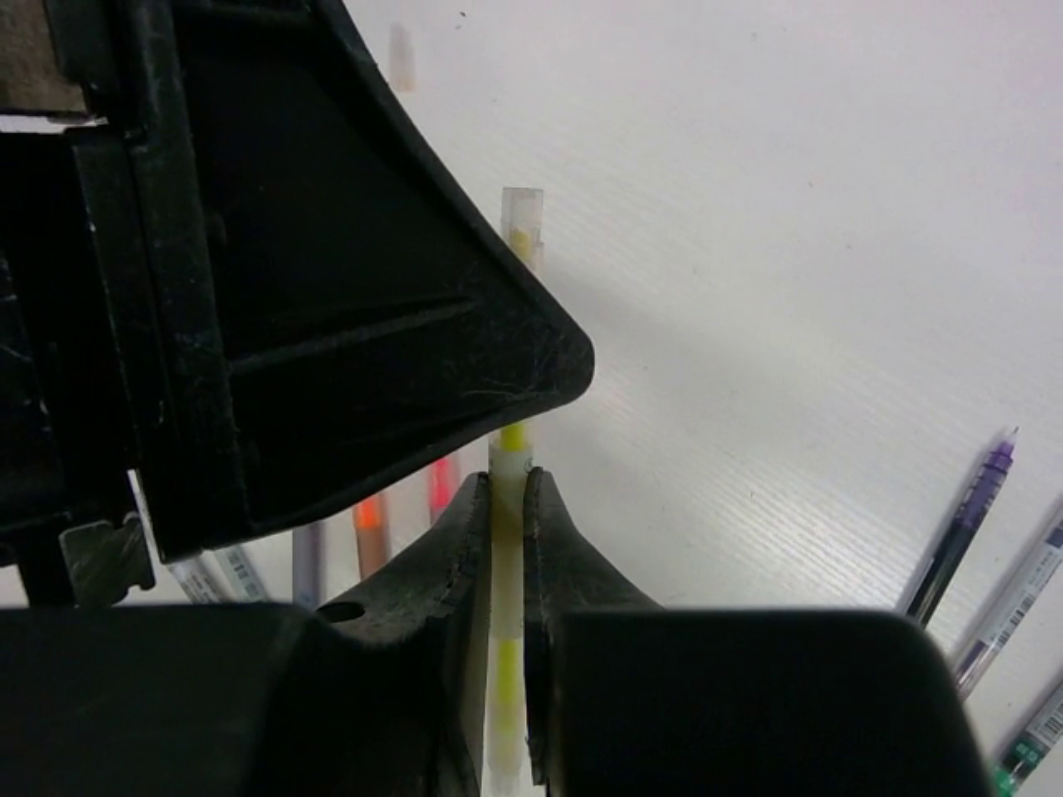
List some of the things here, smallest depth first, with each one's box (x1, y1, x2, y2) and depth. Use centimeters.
clear pen: [953, 515, 1063, 699], 25.8 cm
purple pen: [905, 428, 1018, 628], 26.6 cm

